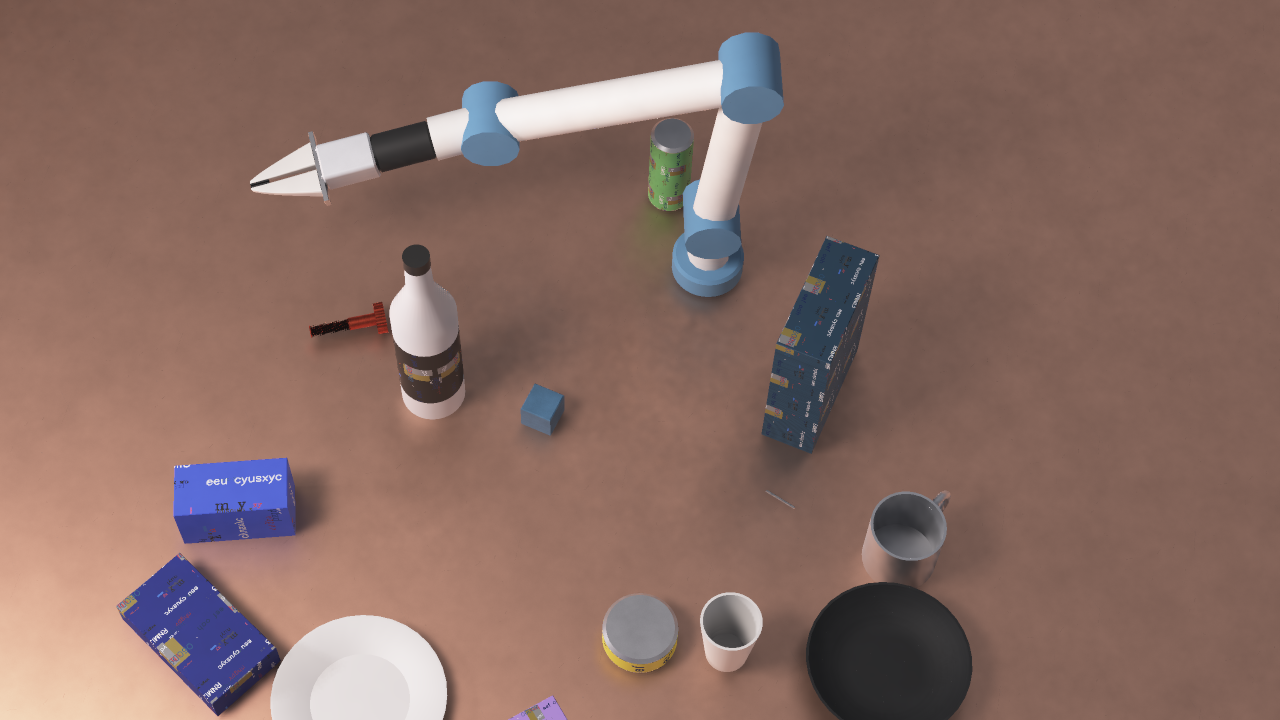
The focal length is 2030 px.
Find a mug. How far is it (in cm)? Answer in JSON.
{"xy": [905, 538], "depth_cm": 235.9}
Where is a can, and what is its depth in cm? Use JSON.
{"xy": [640, 632], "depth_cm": 226.0}
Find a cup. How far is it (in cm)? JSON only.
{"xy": [729, 630], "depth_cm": 228.9}
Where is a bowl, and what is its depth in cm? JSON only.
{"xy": [888, 655], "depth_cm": 228.6}
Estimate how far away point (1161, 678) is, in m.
2.285
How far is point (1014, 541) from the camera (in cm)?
236.5
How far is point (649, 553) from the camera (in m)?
2.346
